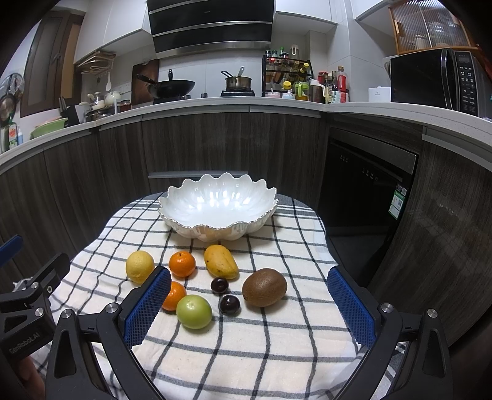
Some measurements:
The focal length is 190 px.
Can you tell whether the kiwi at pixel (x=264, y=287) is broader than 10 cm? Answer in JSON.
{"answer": false}
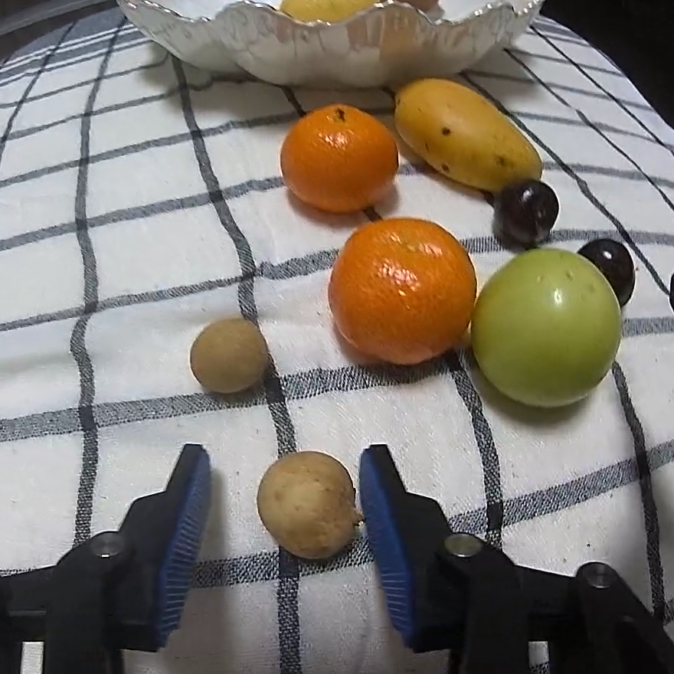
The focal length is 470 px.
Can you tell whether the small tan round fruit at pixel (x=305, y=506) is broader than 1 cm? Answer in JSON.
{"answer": true}
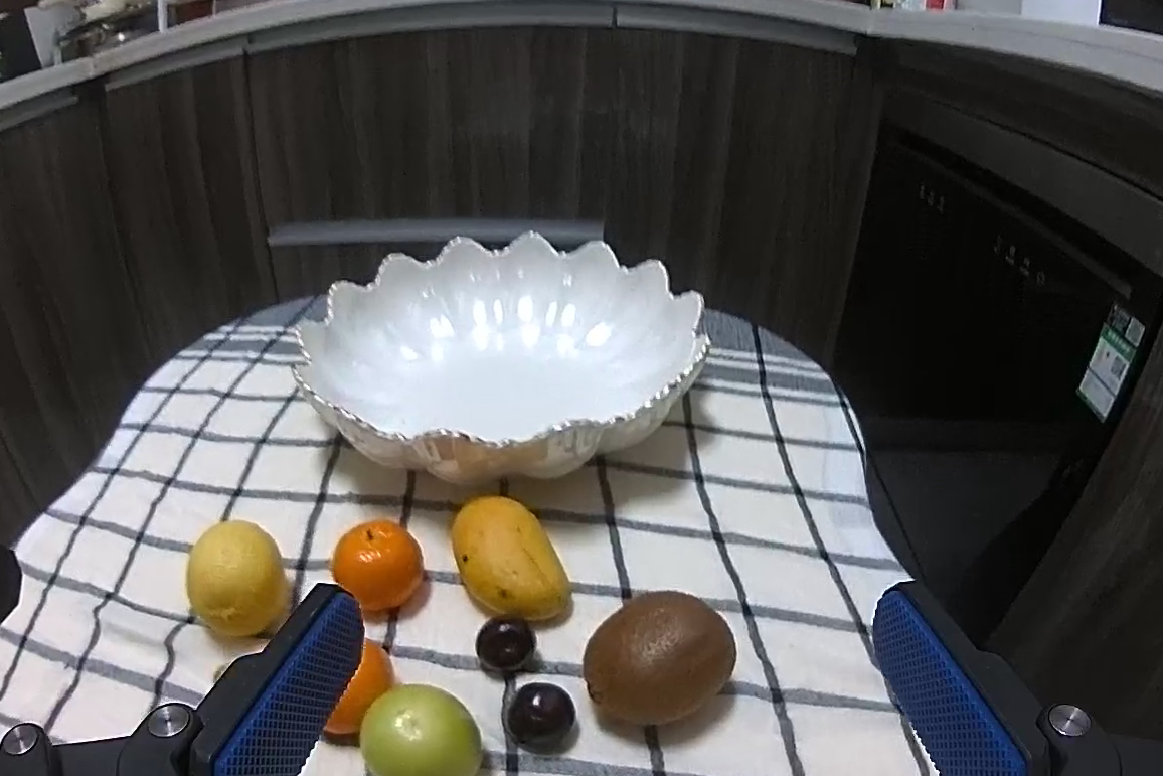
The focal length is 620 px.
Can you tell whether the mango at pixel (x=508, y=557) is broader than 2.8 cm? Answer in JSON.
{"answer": true}
